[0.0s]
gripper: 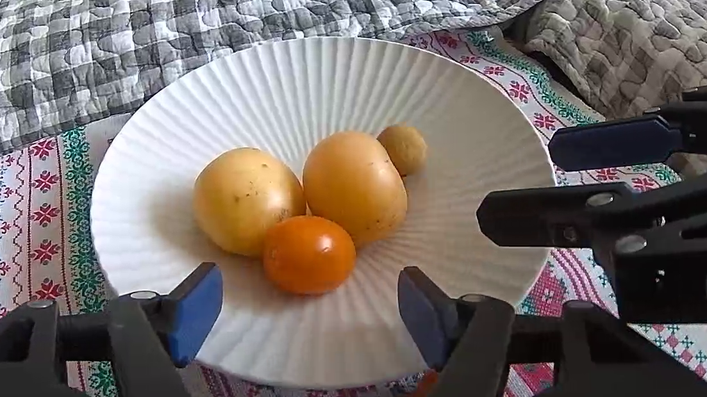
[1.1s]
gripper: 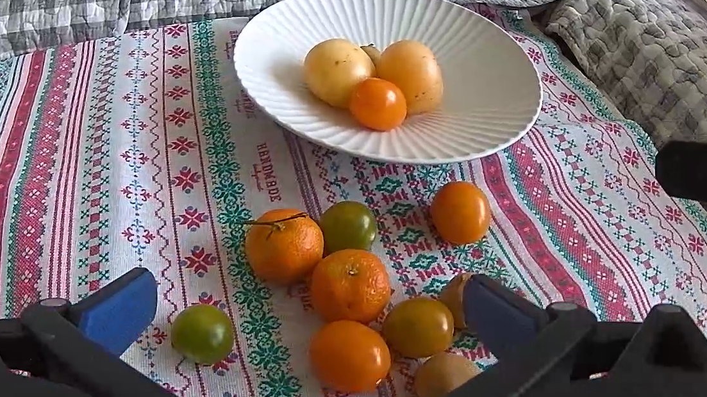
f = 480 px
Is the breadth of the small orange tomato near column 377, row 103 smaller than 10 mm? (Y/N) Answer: N
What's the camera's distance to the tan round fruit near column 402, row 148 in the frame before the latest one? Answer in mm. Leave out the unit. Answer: 225
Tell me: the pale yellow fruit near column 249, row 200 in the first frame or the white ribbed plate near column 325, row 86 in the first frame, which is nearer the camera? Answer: pale yellow fruit
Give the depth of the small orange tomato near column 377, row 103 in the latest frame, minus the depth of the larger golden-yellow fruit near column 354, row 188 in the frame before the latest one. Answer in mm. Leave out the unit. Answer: 87
